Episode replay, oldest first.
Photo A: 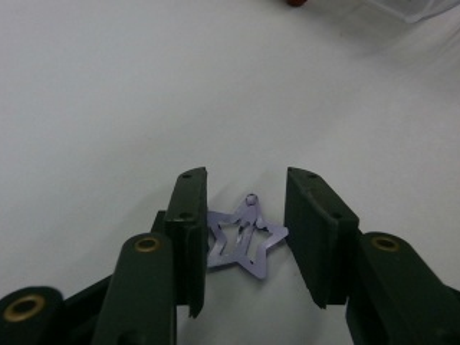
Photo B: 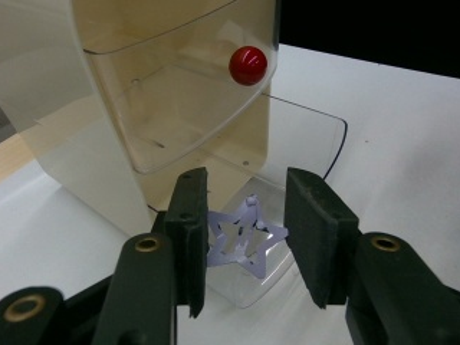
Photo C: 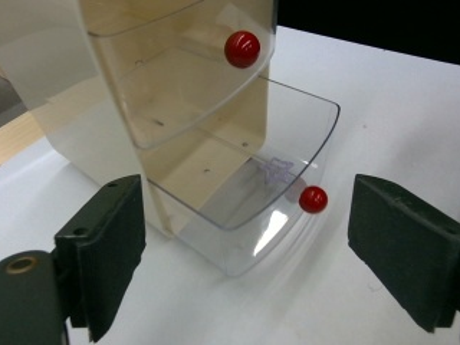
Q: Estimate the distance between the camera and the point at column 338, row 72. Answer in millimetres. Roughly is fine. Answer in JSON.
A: {"estimate_mm": 388}
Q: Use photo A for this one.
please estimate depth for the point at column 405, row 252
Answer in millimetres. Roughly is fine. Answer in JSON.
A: {"estimate_mm": 67}
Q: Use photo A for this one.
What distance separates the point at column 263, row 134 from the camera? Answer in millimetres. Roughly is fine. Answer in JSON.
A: {"estimate_mm": 138}
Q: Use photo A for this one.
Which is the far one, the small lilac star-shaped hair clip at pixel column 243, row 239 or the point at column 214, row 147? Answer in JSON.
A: {"estimate": "point at column 214, row 147"}
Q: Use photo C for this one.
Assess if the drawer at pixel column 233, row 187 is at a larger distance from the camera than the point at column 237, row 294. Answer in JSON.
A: {"estimate": true}
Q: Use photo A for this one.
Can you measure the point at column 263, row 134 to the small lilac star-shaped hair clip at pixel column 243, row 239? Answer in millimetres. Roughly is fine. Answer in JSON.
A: {"estimate_mm": 59}
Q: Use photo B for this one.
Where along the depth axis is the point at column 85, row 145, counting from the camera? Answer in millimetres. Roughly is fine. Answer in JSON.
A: {"estimate_mm": 156}
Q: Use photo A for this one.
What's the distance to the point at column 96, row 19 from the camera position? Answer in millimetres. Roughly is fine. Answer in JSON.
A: {"estimate_mm": 176}
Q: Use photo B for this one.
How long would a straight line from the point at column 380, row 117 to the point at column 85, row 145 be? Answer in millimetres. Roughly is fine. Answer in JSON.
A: {"estimate_mm": 303}
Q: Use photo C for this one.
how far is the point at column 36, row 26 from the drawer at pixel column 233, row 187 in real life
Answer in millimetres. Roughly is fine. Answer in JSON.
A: {"estimate_mm": 183}
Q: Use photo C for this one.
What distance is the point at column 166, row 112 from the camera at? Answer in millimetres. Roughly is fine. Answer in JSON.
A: {"estimate_mm": 152}
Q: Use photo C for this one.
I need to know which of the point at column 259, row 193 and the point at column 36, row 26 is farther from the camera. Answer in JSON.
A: {"estimate": "point at column 259, row 193"}
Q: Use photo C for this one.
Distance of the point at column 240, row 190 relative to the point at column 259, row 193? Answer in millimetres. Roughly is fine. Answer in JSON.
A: {"estimate_mm": 16}
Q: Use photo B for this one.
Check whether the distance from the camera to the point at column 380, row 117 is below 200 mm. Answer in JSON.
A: {"estimate": false}
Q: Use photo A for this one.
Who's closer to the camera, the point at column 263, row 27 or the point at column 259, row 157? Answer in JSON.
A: {"estimate": "point at column 259, row 157"}
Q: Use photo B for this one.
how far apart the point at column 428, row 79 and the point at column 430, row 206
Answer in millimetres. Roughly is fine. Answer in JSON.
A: {"estimate_mm": 207}
